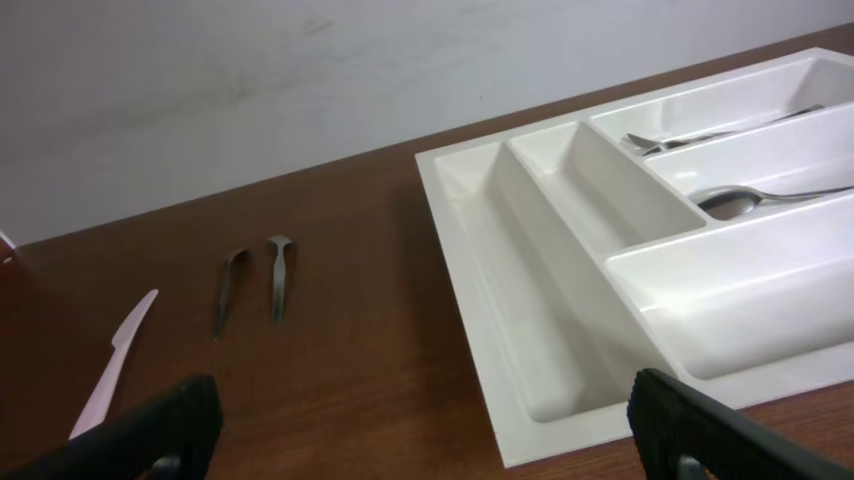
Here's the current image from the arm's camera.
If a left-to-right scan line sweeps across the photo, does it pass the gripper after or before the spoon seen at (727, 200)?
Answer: before
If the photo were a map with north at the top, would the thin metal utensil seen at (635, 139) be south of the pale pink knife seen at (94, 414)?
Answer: no
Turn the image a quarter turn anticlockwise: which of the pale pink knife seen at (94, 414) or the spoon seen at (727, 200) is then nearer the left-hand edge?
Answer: the spoon
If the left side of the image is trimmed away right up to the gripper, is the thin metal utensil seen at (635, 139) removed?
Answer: no
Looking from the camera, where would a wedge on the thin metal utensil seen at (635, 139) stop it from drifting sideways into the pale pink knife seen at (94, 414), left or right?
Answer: left
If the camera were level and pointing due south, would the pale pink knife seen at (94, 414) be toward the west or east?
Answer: east
